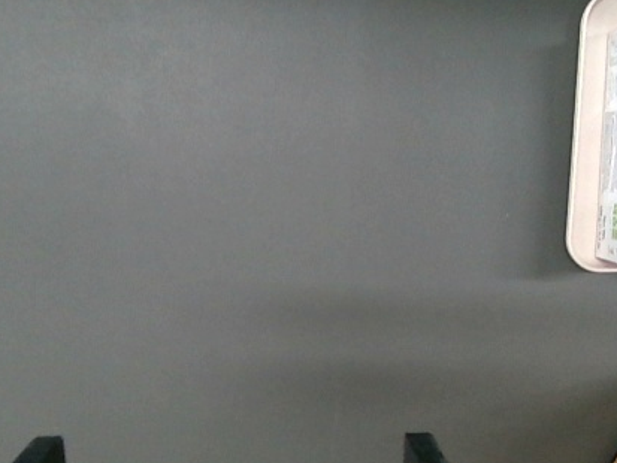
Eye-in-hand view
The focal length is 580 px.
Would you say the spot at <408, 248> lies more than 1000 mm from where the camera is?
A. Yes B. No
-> B
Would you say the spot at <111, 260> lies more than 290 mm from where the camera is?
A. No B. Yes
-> B
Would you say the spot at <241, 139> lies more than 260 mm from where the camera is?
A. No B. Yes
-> B
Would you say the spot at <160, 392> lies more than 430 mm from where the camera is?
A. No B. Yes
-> B
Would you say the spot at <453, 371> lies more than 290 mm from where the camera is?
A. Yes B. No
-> A
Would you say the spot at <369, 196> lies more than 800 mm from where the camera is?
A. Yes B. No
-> B
